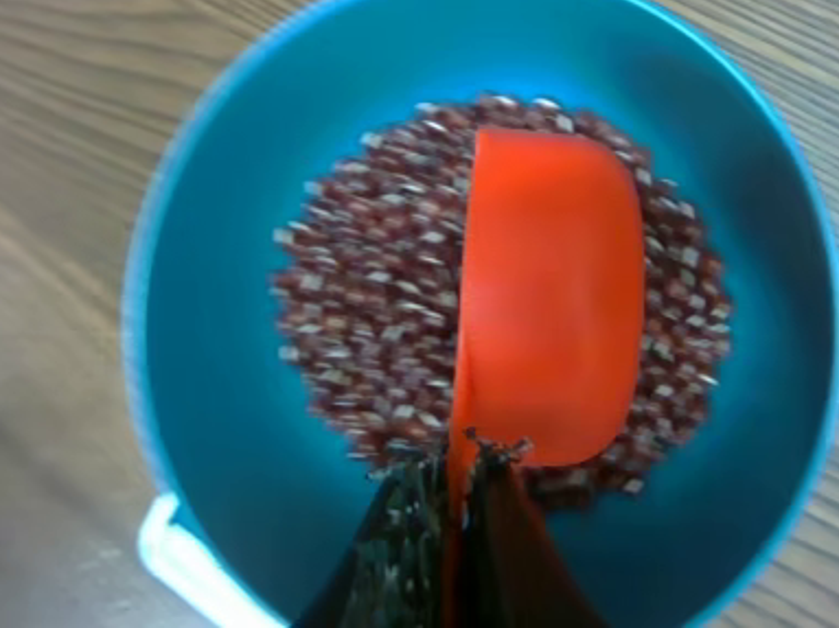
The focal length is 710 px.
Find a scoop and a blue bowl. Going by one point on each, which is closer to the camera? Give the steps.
Scoop: at (555, 259), depth: about 10.6 cm
Blue bowl: at (447, 29), depth: about 18.9 cm
Compare the depths: 10.6 < 18.9
Closer: scoop
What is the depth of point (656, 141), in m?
0.20
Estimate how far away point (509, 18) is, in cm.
18.4
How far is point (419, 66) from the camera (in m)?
0.20
